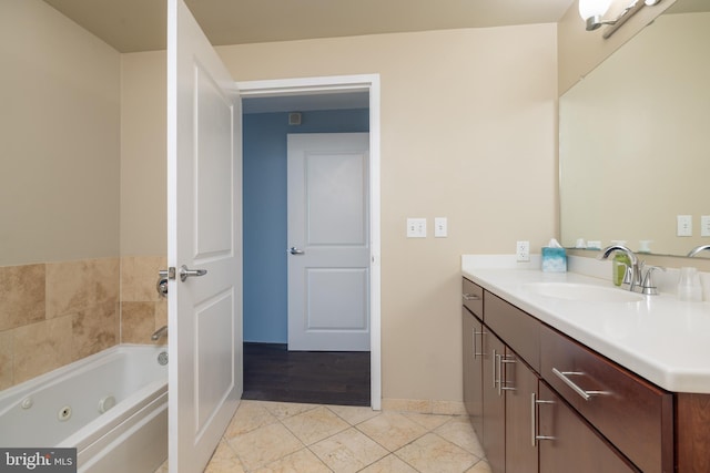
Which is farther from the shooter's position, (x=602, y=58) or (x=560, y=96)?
(x=560, y=96)

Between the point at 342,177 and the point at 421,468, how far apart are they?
220cm

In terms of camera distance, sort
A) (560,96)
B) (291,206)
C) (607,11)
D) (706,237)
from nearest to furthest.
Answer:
(706,237)
(607,11)
(560,96)
(291,206)

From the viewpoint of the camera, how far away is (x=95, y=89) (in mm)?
1863

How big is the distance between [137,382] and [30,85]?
5.67 ft

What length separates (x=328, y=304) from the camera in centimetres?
285

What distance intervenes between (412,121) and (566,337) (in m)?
1.47

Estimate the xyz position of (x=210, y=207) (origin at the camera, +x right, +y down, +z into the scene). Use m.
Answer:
(-0.71, -0.14, 1.50)

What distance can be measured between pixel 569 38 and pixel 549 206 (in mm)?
914

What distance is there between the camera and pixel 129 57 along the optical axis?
204 cm

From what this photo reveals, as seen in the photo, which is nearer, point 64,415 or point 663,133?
point 663,133

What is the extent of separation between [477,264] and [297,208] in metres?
1.69

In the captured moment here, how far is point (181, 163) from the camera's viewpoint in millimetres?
1198

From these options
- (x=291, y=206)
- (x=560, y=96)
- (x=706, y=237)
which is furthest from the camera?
(x=291, y=206)

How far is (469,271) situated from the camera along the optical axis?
1672 mm

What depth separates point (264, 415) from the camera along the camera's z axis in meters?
1.80

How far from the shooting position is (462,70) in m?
1.82

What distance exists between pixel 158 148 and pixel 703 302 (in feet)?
8.96

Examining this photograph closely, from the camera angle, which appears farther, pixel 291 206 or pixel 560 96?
pixel 291 206

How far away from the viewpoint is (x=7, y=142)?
142 cm

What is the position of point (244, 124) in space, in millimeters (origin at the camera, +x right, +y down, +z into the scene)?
(-1121, -1138, 3098)

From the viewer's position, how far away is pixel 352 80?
1857mm

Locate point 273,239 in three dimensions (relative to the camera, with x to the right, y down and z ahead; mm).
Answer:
(-822, 34, 3076)
